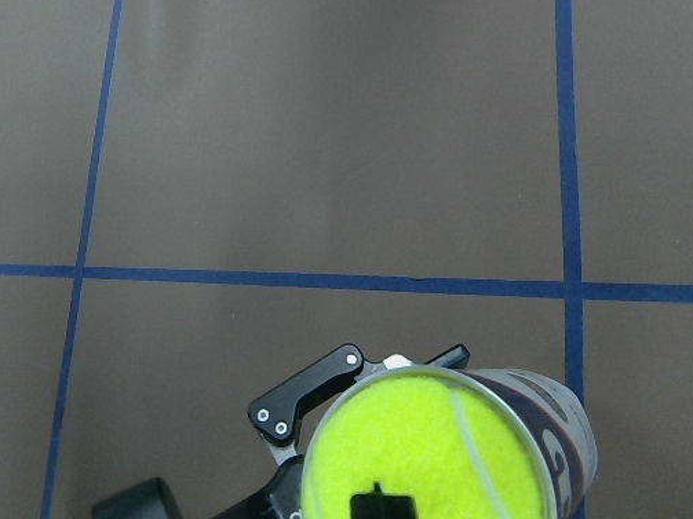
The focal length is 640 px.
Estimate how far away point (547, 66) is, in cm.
40.9
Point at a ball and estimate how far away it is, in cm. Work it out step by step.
Location: (415, 437)
Edges: (312, 443), (531, 443)
Apparent span = 531 - 312 = 219 px
Physical span ≈ 6.4 cm
Depth = focal length * physical span / apparent span = 640 * 6.4 / 219 = 18.7 cm
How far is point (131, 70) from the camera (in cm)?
57.5
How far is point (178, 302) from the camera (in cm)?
49.8
